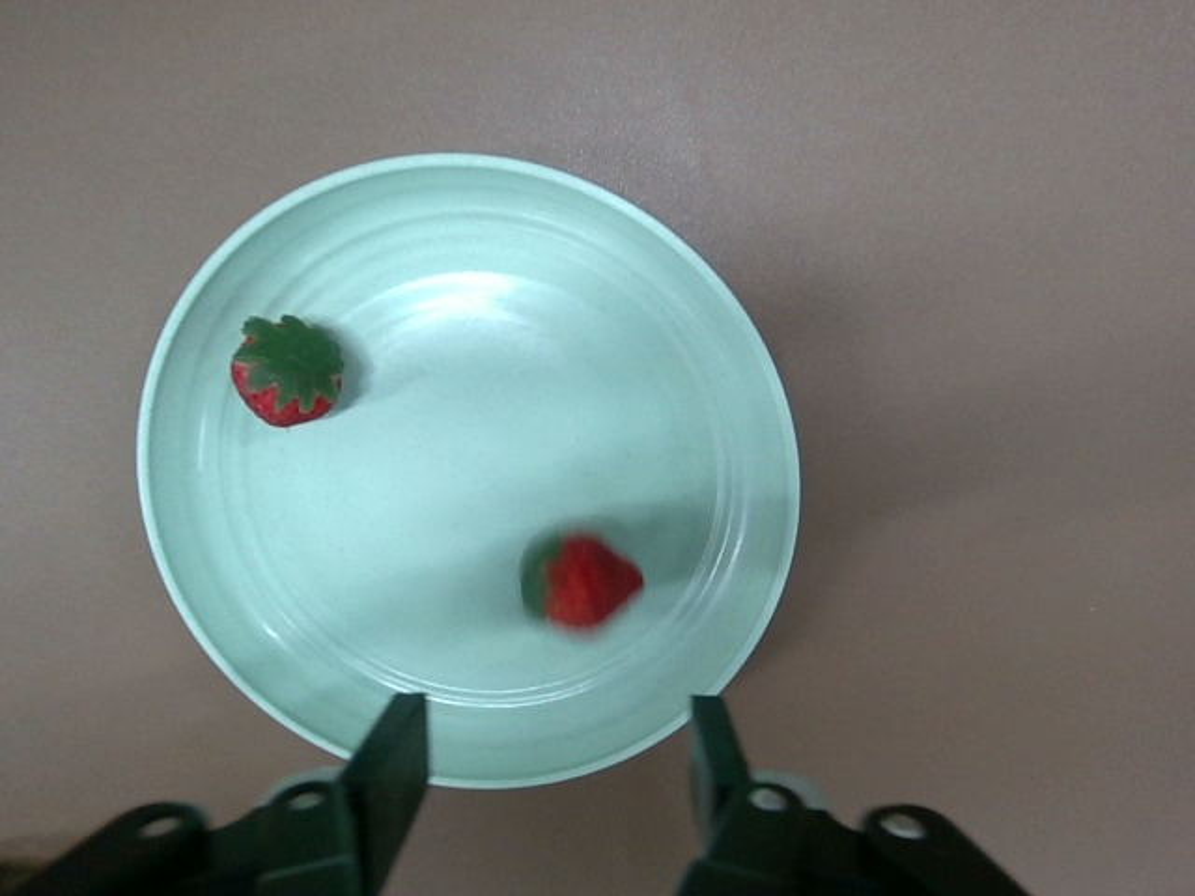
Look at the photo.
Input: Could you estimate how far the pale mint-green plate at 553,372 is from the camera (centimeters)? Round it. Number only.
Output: 23
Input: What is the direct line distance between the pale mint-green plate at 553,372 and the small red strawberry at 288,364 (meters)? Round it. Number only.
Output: 0.08
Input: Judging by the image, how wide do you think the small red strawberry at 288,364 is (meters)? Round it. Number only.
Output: 0.03
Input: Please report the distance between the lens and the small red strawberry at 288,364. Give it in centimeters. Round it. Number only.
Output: 21
